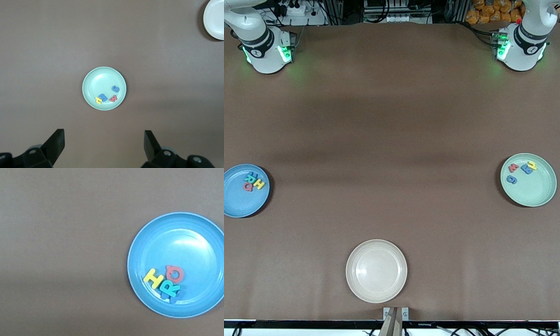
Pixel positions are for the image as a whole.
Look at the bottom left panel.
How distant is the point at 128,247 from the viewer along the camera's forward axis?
1.921 feet

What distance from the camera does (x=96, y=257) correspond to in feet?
1.968

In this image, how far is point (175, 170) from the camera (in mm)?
561

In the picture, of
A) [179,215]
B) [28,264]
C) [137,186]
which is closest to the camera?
[179,215]

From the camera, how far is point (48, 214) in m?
0.617

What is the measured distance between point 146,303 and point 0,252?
30.7 centimetres

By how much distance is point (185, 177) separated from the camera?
0.558 m

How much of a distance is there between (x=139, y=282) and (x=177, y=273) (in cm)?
7.4

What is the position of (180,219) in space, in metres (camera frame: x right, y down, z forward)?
(0.127, -0.060, 0.550)

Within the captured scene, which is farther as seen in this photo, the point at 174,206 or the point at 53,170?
the point at 53,170

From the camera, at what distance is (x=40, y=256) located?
0.625 meters

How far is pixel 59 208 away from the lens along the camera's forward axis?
0.612 m

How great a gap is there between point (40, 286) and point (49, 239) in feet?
0.317

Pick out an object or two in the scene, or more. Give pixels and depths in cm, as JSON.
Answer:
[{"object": "blue plate", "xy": [206, 241], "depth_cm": 54.6}, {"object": "uppercase", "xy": [166, 281], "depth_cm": 55.9}]

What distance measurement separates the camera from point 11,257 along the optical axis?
0.637 meters

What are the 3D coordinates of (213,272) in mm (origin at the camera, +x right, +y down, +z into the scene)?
(191, 37, 544)

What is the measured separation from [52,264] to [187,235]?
0.884 feet

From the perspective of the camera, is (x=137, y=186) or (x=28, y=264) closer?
(x=137, y=186)
